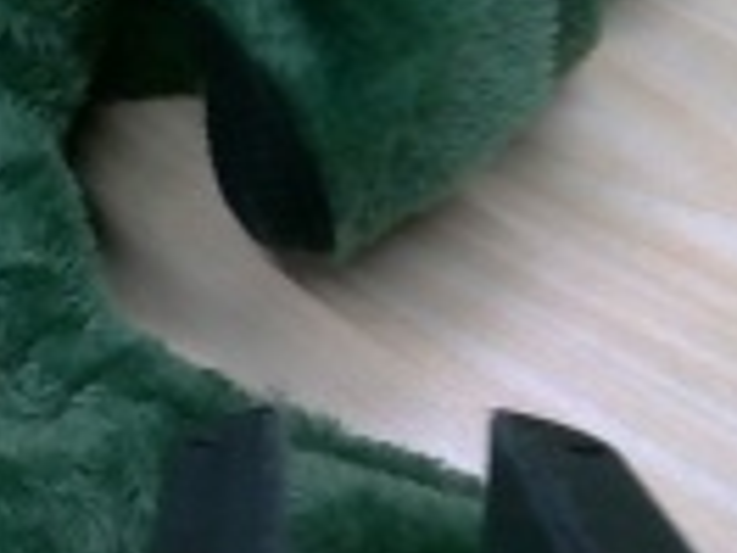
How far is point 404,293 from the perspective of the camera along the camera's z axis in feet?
0.58

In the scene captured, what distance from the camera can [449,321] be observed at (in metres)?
0.17

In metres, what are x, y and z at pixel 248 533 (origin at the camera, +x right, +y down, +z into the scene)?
(-0.008, 0.016, 0.075)

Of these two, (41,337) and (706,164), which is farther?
(706,164)

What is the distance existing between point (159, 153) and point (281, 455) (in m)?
0.12

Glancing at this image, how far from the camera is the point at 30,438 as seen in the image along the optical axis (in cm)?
12.3

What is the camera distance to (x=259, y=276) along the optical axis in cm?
18.0

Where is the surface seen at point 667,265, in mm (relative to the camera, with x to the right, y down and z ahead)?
(43, -1, 182)

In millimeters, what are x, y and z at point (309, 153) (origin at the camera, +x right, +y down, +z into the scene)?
(-8, -15, 157)

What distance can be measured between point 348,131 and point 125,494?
0.200 ft

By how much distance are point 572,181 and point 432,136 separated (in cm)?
3.7

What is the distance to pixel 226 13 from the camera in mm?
159

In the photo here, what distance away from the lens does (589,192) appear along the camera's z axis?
191 mm

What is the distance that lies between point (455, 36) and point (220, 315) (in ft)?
0.17

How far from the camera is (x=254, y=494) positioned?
0.267 ft

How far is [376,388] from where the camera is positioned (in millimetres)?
168

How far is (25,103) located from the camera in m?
0.17

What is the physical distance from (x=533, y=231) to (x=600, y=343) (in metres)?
0.02

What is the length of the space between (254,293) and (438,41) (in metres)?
0.04

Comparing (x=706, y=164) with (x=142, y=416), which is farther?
(x=706, y=164)
